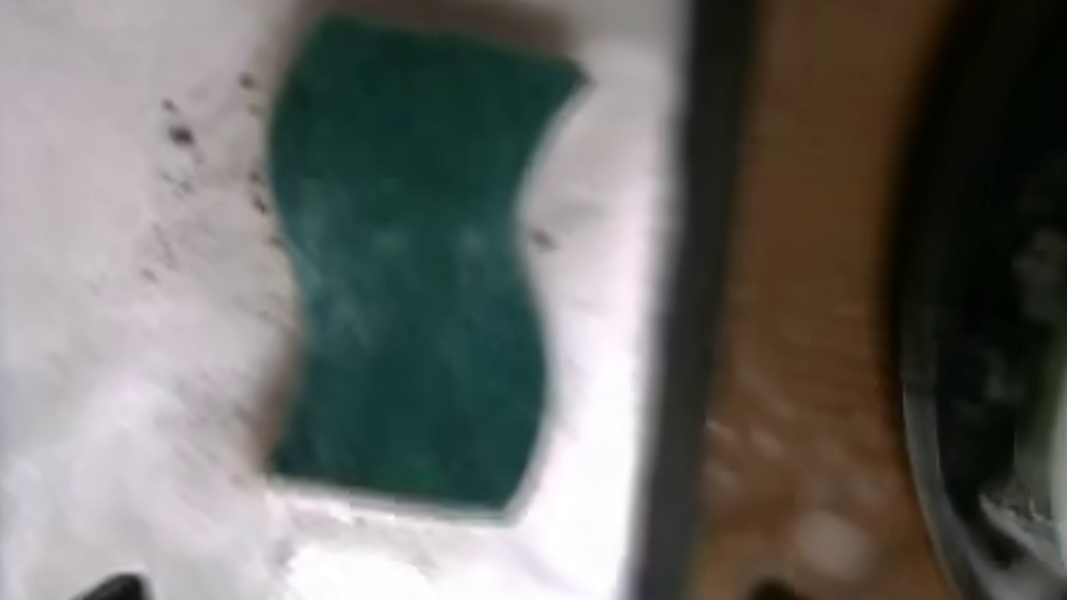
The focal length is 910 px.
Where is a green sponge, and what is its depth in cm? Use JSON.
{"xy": [415, 265], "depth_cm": 21.4}
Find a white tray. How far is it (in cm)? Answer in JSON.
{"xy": [109, 365], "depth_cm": 22.2}
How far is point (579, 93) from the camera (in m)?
0.22
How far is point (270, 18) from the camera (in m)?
0.21
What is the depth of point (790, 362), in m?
0.26
